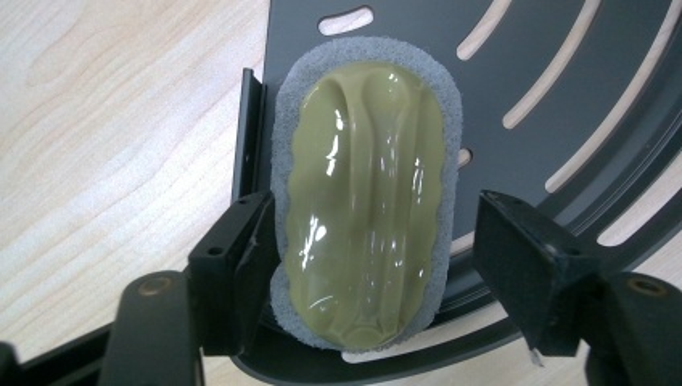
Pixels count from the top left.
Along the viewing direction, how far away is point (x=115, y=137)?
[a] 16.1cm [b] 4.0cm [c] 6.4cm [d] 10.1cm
[a] 16.1cm
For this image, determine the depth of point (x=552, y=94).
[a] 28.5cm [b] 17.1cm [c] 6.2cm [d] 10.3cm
[b] 17.1cm
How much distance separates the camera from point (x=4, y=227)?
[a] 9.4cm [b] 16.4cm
[b] 16.4cm
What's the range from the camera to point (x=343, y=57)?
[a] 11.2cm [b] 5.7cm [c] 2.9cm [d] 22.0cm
[a] 11.2cm
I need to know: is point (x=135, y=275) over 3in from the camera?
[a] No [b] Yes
[b] Yes
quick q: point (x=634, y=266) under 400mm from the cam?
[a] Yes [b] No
[a] Yes
